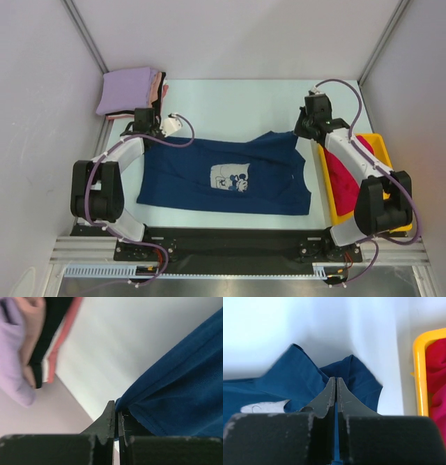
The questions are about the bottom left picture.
Give me the range from the camera to the navy shirt seen at 197,387. Use millimeters. No need to be exact. Just the number.
141
Let me know the depth of the point at 130,340. Use millimeters. No need to be exact. Just the number.
201
Range to the point at 176,433? Use millimeters. No need to be exact. Just the number.
172
Of the point at 36,379 and the point at 78,306, which has the smaller depth?
point at 78,306
how far the navy shirt seen at 197,387 from the point at 36,379
Use millimeters. No need to be exact. Just the number.
270
